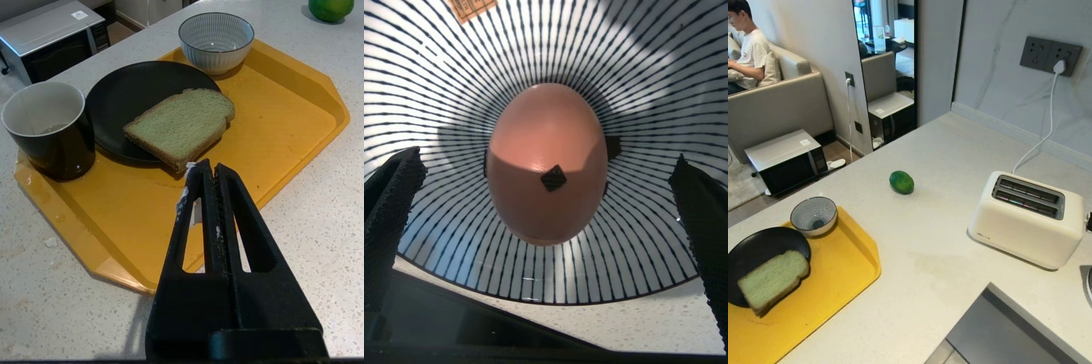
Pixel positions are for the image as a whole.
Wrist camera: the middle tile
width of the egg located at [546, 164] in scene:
1.7 in.
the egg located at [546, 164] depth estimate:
4.1 in.
